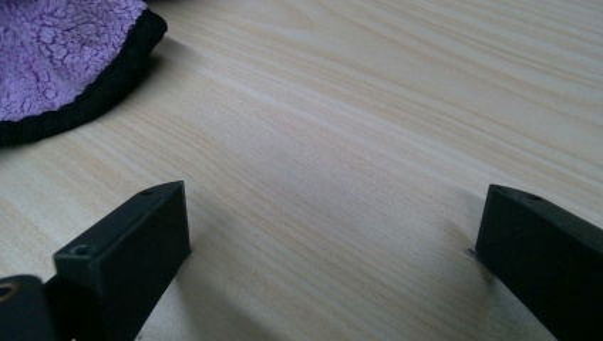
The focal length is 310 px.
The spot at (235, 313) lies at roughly 9 cm from the camera.
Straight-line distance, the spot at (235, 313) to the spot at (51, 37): 11 cm.
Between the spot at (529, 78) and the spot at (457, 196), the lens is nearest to the spot at (457, 196).
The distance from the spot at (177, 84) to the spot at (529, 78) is 15 cm.
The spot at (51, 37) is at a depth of 11 cm.
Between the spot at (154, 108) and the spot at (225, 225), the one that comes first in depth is the spot at (225, 225).
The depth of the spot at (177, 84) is 13 cm.
